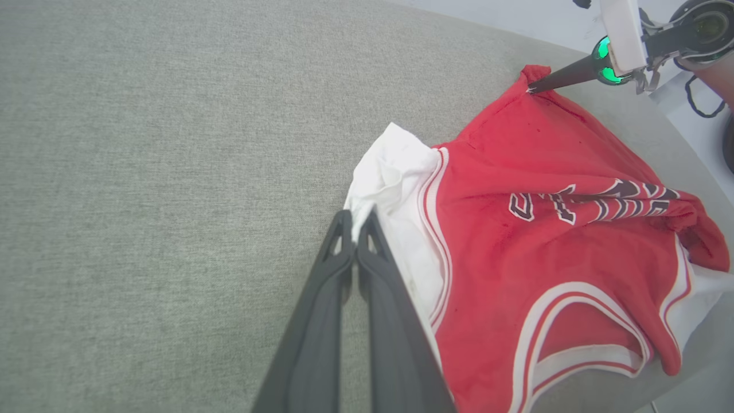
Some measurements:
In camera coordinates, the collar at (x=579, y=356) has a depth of 20.1 cm.
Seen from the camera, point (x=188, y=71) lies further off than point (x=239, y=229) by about 4.2 cm.
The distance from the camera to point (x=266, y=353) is 15.0 cm.
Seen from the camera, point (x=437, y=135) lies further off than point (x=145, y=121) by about 6.9 cm.
